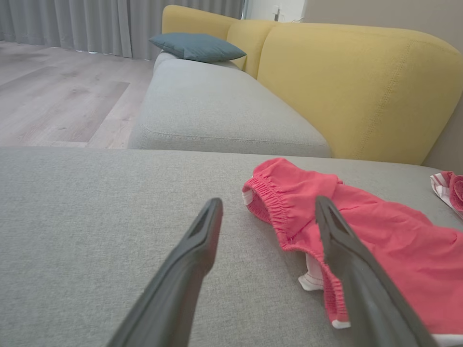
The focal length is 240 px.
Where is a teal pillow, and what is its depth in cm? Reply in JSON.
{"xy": [199, 47], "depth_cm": 145.4}
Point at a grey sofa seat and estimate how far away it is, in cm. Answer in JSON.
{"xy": [77, 215], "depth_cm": 23.3}
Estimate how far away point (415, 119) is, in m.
0.660
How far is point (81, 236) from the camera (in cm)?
21.4
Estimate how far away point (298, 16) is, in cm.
169.9
